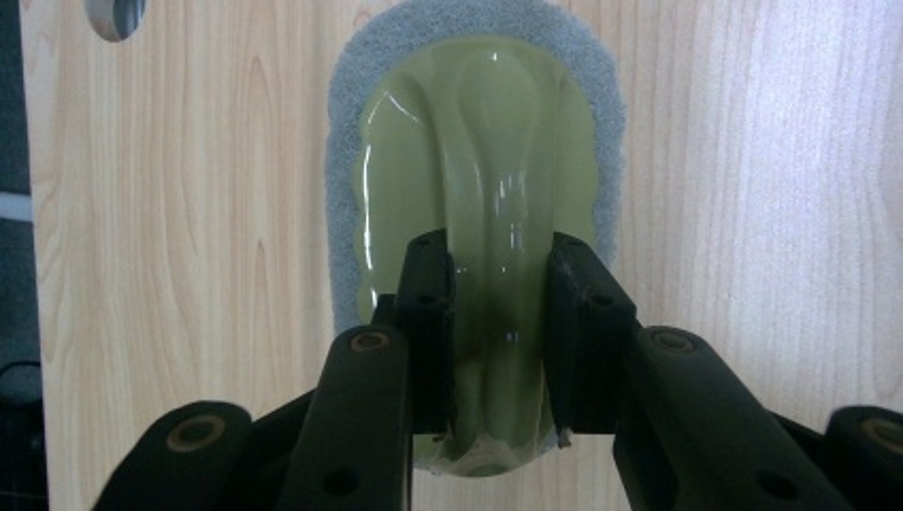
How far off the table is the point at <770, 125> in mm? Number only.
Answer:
0
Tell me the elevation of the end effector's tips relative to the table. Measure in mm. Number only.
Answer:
97
